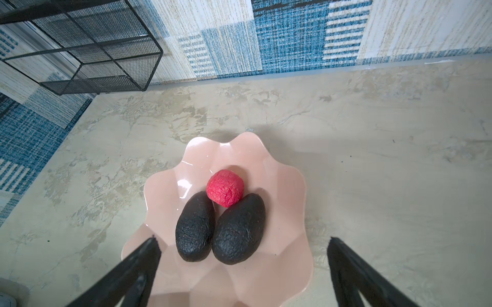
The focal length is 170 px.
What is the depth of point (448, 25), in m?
0.300
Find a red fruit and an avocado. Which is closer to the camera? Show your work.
Red fruit: pixel (226, 183), depth ≈ 24.6 cm
Avocado: pixel (239, 227), depth ≈ 21.3 cm
Comparison: 21.3 < 24.6
Closer to the camera: avocado
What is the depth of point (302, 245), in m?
0.191
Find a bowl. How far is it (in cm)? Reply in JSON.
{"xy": [269, 278], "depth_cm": 20.3}
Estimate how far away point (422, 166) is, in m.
0.245
